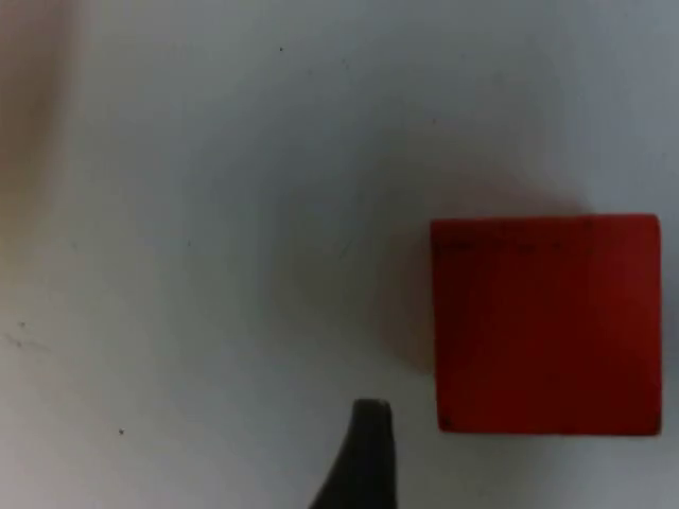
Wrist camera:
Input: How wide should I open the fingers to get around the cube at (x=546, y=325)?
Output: 4.9 cm
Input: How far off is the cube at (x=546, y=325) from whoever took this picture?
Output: 14.6 cm
